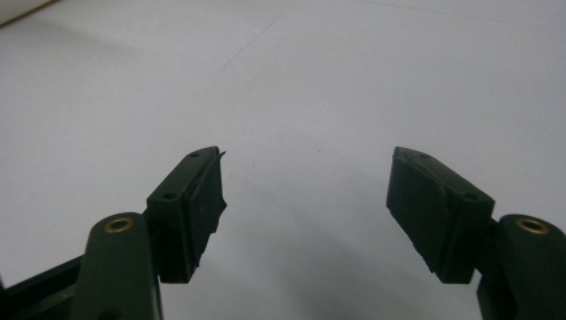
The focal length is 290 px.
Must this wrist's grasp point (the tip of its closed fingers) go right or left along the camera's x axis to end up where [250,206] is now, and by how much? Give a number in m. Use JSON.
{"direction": "left", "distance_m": 0.024}

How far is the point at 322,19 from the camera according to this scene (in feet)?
0.792

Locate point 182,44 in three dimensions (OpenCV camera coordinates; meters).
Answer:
(-0.083, -0.096, 0.240)

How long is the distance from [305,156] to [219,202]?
66 mm

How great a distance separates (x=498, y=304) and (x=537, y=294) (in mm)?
13

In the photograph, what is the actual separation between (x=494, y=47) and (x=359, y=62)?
3.60 inches

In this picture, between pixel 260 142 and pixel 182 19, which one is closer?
pixel 260 142

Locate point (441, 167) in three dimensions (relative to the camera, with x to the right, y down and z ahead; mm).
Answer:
(46, 2, 84)

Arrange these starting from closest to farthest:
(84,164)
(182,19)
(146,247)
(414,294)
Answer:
(146,247) → (414,294) → (84,164) → (182,19)

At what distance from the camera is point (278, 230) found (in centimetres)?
13.0

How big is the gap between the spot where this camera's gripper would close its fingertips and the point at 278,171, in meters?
0.039

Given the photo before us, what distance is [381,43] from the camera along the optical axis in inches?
8.36

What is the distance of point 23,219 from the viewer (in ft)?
0.487

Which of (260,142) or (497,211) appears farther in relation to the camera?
(260,142)

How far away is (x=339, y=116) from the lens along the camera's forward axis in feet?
0.558

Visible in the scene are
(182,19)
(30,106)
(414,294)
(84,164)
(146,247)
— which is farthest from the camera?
(182,19)

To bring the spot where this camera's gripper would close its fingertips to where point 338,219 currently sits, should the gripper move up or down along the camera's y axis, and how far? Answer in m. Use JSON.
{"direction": "down", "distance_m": 0.020}

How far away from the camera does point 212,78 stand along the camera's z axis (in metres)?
0.207

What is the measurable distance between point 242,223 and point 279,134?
0.188 feet

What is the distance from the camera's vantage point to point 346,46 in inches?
8.44

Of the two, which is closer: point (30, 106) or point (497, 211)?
point (497, 211)

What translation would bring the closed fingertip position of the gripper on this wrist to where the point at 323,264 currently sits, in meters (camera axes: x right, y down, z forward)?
(0.008, 0.036, 0.006)

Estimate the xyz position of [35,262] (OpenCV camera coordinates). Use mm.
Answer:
(-114, 47, 133)

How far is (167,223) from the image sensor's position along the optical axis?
0.226 ft

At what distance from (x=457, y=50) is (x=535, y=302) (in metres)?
0.197

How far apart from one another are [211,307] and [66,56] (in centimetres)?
25.6

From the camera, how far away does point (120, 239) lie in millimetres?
62
